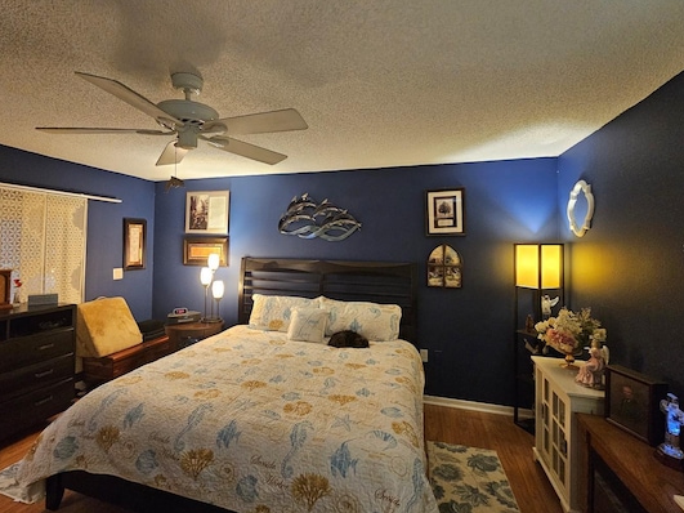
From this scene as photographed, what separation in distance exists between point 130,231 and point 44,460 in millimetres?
2855

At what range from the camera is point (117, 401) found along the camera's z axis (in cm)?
178

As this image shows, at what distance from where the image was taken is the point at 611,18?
128 cm

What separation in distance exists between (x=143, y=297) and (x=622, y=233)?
16.0 feet

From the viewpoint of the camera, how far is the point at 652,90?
6.15 feet

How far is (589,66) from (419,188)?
1964 millimetres

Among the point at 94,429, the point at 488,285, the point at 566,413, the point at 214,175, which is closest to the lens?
the point at 94,429

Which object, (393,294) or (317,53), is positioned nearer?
(317,53)

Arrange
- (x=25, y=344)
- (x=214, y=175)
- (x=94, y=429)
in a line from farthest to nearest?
(x=214, y=175) > (x=25, y=344) > (x=94, y=429)

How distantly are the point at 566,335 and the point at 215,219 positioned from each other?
12.2 ft

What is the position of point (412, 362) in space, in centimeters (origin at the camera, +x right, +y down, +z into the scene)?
(55, 84, 273)

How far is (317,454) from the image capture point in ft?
4.89

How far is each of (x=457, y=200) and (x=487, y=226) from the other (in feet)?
1.23

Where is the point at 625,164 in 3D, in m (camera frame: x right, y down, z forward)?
(1.71, -0.57, 2.14)

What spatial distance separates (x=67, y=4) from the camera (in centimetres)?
108

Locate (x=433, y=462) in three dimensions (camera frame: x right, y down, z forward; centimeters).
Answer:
(65, 149, 252)

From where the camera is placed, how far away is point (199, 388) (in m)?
1.97

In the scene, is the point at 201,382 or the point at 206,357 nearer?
the point at 201,382

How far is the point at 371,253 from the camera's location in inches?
144

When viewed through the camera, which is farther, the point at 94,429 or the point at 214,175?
the point at 214,175

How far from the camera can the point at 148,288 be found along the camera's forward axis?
14.2 feet

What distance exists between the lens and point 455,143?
2.77 m

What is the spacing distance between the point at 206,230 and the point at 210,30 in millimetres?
3232
